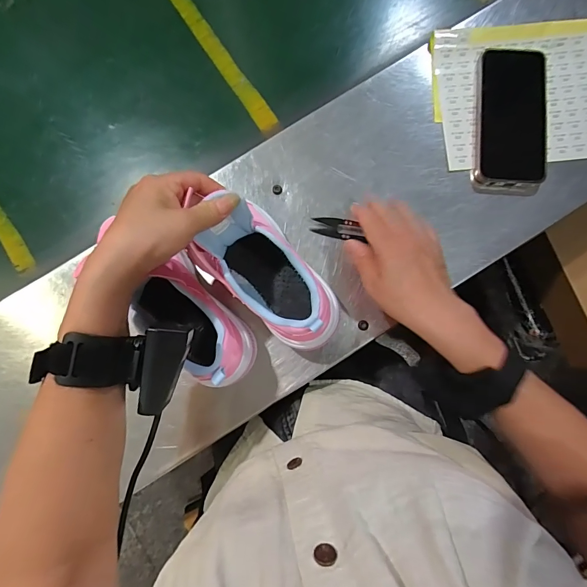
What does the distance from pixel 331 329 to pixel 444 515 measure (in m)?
0.186

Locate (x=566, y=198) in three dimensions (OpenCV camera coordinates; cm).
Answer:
(31.1, -10.9, 41.8)

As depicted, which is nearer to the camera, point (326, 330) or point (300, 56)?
point (326, 330)

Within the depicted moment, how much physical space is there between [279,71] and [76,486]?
57.76 inches

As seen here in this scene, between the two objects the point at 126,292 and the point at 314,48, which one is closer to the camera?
the point at 126,292

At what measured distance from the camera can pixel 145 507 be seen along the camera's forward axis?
1028 millimetres

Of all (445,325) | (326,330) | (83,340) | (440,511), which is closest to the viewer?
(440,511)

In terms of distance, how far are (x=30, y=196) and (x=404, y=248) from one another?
455mm

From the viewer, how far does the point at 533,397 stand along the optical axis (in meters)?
0.310

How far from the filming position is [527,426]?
31.4 cm

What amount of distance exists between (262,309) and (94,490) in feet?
0.590

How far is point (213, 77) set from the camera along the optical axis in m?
0.472

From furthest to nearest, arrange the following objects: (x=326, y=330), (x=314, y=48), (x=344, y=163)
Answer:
(x=314, y=48) → (x=344, y=163) → (x=326, y=330)

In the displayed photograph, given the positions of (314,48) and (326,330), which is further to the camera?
(314,48)

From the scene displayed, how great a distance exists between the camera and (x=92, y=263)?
256mm

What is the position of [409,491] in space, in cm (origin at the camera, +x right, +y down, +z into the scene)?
(7.1, 12.1, 22.5)

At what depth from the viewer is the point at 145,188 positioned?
27.7 centimetres

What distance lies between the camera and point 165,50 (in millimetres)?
476

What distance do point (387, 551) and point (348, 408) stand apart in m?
0.207

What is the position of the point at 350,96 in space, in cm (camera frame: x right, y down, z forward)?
(6.9, -23.8, 44.3)

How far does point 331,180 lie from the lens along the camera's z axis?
17.05 inches

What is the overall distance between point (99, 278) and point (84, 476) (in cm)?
13.3

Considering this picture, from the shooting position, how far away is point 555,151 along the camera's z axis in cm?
41.9
